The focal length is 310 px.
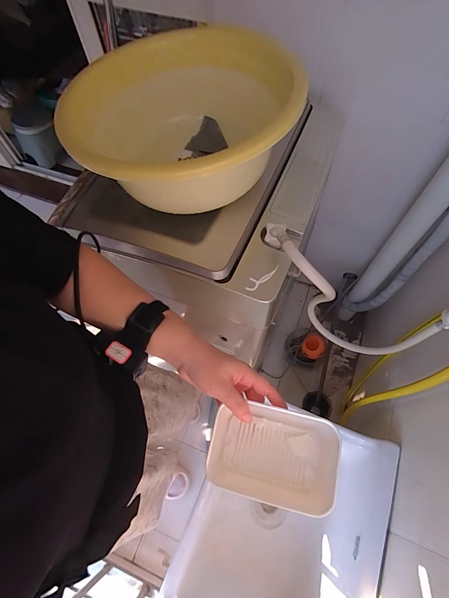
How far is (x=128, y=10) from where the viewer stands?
846 millimetres

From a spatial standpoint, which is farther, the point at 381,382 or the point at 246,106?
the point at 381,382

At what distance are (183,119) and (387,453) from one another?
90.7cm

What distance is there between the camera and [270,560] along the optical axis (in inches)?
35.32

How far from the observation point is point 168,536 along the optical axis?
1108 millimetres

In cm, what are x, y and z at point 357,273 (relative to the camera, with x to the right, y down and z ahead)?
(57.1, -10.8, 132.3)

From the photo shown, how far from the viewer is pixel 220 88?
22.96 inches

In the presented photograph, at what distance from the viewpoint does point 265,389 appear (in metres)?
0.379

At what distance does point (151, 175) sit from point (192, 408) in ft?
1.970

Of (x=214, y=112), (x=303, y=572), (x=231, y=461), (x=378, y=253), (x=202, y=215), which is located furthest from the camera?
(x=378, y=253)

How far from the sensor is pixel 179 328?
0.386 meters

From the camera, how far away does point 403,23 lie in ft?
2.272

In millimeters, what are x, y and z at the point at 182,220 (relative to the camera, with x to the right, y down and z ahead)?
(-74, -140, 549)

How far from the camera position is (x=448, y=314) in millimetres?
556

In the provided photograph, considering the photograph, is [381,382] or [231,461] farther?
[381,382]

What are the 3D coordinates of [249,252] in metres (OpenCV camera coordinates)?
(0.045, -0.082, 0.549)

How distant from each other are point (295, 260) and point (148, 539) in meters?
1.179

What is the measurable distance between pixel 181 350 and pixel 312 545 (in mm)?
920

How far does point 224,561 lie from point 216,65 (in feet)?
3.967

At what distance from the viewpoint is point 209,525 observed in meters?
0.911

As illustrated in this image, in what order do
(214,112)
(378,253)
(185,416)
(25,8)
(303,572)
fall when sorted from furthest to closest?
1. (25,8)
2. (378,253)
3. (303,572)
4. (185,416)
5. (214,112)

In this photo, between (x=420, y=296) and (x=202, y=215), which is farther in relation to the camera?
(x=420, y=296)

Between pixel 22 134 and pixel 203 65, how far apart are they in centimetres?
168.1
